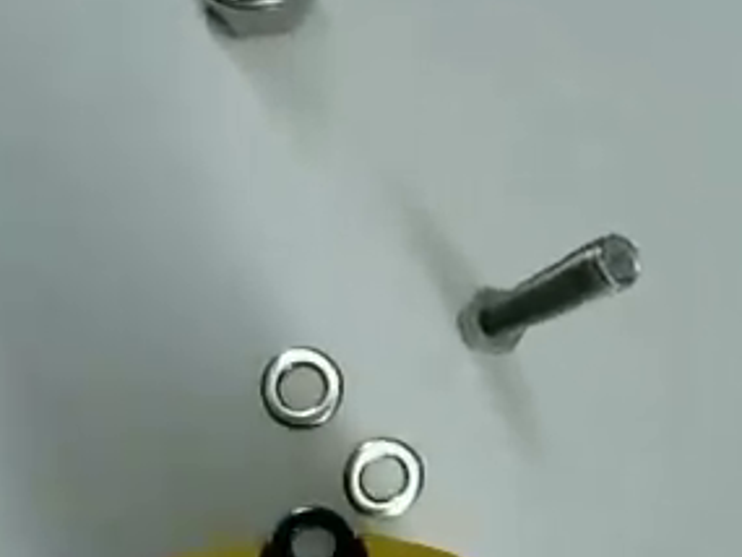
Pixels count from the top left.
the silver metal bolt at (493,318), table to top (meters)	0.061
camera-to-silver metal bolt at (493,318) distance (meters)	0.125
